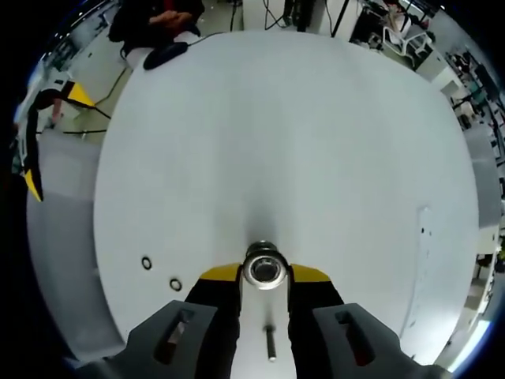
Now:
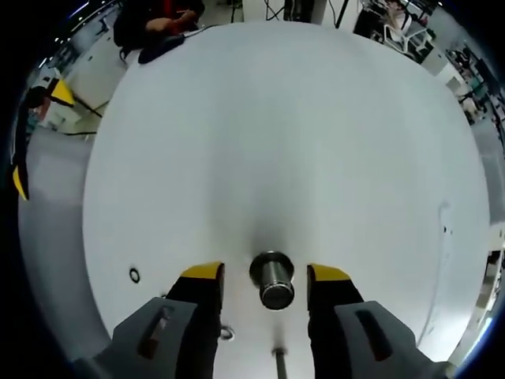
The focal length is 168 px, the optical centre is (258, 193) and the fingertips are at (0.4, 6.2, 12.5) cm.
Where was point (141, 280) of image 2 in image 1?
[153, 266]
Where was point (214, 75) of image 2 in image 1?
[215, 87]
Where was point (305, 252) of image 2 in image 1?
[291, 249]
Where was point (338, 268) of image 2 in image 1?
[317, 268]
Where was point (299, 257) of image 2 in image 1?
[286, 254]
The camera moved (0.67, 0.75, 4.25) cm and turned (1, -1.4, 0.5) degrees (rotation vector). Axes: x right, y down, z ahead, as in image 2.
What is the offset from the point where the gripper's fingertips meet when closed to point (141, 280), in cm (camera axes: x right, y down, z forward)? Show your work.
Match in image 1: (153, 266)
Lens distortion: too large to triangulate
Depth by eye ≈ 14.0 cm
Right of the camera ≈ -13.6 cm
Down from the camera ≈ 10.1 cm
Offset = (right, down, depth) - fingertips = (-13.6, 10.1, 14.0) - (0.4, 6.2, 12.5) = (-14.0, 3.9, 1.5) cm
Between the fingers? no
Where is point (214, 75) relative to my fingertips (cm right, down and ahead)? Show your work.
Match in image 1: (215, 87)
Lens distortion: too large to triangulate
Depth by eye ≈ 18.7 cm
Right of the camera ≈ -6.2 cm
Down from the camera ≈ -16.5 cm
Offset = (right, down, depth) - fingertips = (-6.2, -16.5, 18.7) - (0.4, 6.2, 12.5) = (-6.6, -22.7, 6.2) cm
Between the fingers? no
